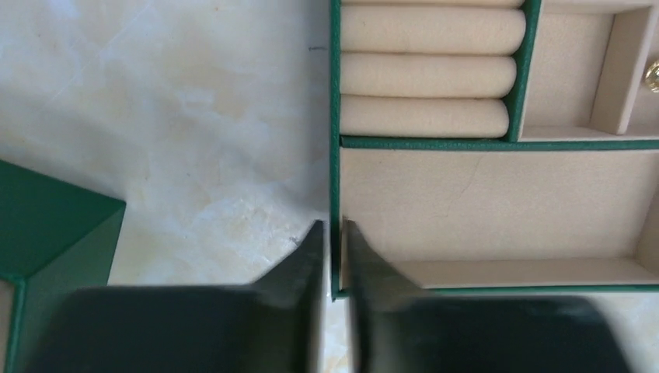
Operator: My fingers vs the green box at pixel (61, 221): how far apart, left to right in inches? No need to be exact.
Robot: 4 in to the left
